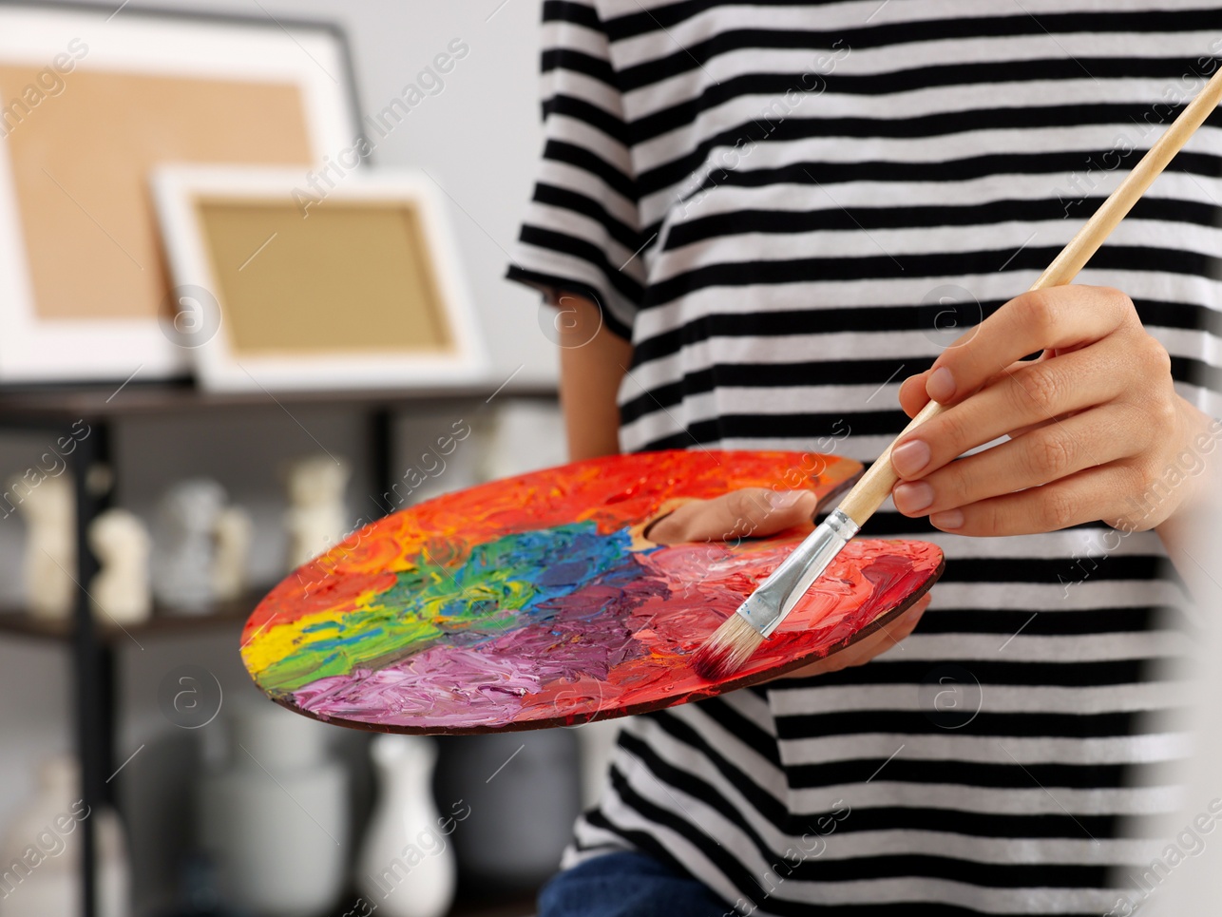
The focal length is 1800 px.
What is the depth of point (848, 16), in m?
0.912
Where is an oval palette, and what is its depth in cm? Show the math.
Location: (559, 602)
Edges: (242, 651), (935, 547)
Size in the image = √((935 − 242)² + (651 − 547)²) = 701 px
Physical size ≈ 31.7 cm
Depth = focal length × physical size / size in the image = 1800 × 31.7 / 701 = 81.4 cm
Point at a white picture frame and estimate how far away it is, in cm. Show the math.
Location: (318, 367)
Edges: (160, 223), (483, 342)
Size in the image = √((483 − 160)² + (342 − 223)²) = 344 px
Physical size ≈ 30.8 cm
Depth = focal length × physical size / size in the image = 1800 × 30.8 / 344 = 161.2 cm
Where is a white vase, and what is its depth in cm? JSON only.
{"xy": [277, 816], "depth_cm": 158.8}
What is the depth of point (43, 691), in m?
1.583
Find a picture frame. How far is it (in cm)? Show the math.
Location: (319, 278)
Edges: (162, 230), (478, 327)
Size in the image = √((478 − 162)² + (327 − 230)²) = 331 px
Physical size ≈ 29.8 cm
Depth = focal length × physical size / size in the image = 1800 × 29.8 / 331 = 162.1 cm
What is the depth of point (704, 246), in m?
0.922
